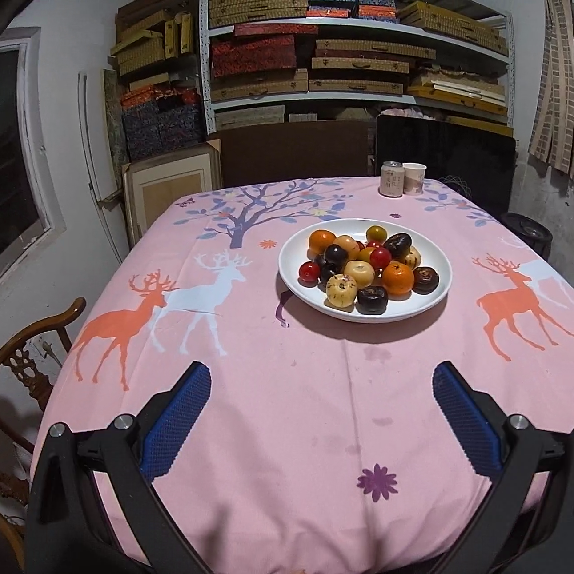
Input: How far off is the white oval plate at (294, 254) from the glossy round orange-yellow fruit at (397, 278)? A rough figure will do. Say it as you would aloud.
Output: Seventeen centimetres
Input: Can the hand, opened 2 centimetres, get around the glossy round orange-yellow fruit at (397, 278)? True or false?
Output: False
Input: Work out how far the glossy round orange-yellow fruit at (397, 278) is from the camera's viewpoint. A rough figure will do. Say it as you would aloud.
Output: Thirty-five centimetres
